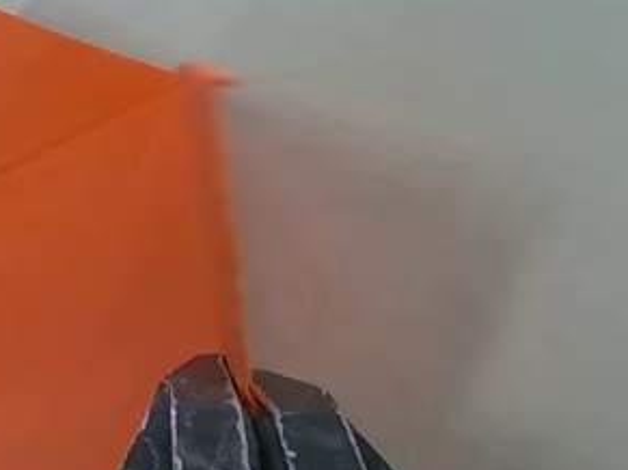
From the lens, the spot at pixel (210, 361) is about 3.5 inches away.
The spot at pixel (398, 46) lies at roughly 5.4 inches from the camera.
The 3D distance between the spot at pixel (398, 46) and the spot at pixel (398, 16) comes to 0.3 inches.
